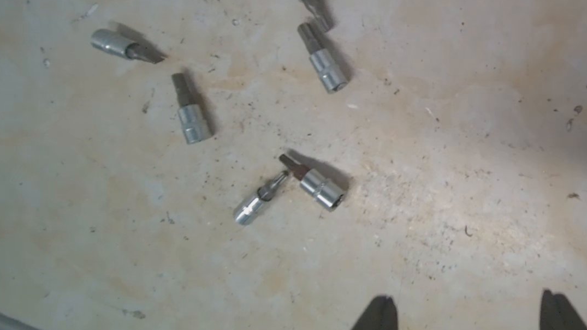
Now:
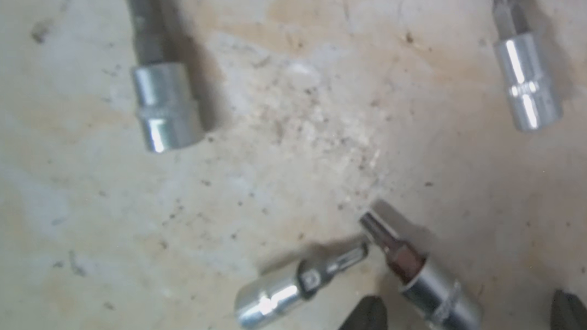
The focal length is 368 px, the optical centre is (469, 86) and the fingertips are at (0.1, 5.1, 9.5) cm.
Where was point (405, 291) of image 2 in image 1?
[301, 184]
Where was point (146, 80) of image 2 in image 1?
[182, 113]
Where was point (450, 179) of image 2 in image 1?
[317, 129]
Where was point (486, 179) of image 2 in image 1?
[333, 125]
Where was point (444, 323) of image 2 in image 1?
[320, 194]
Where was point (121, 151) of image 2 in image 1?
[181, 154]
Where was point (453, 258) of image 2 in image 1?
[329, 170]
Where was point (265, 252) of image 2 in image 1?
[247, 190]
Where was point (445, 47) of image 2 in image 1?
[299, 68]
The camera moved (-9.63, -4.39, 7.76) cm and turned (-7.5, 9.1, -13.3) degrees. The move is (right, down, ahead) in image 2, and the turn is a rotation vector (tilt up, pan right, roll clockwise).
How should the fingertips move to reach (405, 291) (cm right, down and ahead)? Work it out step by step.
Same point in image 1: (301, 184)
Lens distortion: small
Corrected for the turn = (301, 184) rotated by (7.5, -9.1, 13.3) degrees = (214, 90)
Disparity in y = 90 - 291 = -201 px
Pixels from centre = 90 - 86 = 4 px
Depth = (focal length * move down - pixels from centre * move ahead) / disparity = (368 * (-4.39) - 4 * 7.76) / (-201) = (-1615.52 - 31.04) / (-201) = -1646.56 / (-201) = 8.2 cm
Right of the camera ≈ -1.4 cm
Down from the camera ≈ 4.2 cm
From the fingertips = (right, down, depth) - fingertips = (-1.4, 4.2, 8.2) - (0.1, 5.1, 9.5) = (-1.5, -0.9, -1.3) cm
Would the fingertips close on that exact spot? maybe
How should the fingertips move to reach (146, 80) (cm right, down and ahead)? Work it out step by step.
Same point in image 1: (182, 113)
Lens distortion: small
Corrected for the turn = (182, 113) rotated by (7.5, -9.1, 13.3) degrees = (77, -20)
Disparity in y = -20 - 80 = -100 px
Pixels from centre = -20 - 86 = -106 px
Depth = (focal length * move down - pixels from centre * move ahead) / disparity = (368 * (-4.39) - (-106) * 7.76) / (-100) = (-1615.52 - (-822.56)) / (-100) = -792.96 / (-100) = 7.9 cm
Right of the camera = (x - centre x) * depth / focal length = (146 - 469) * 7.9 / 368 = -6.9 cm
Down from the camera = (y - centre y) * depth / focal length = (80 - 86) * 7.9 / 368 = -0.1 cm
From the fingertips = (right, down, depth) - fingertips = (-6.9, -0.1, 7.9) - (0.1, 5.1, 9.5) = (-7.0, -5.2, -1.6) cm
Would the fingertips close on that exact spot? no
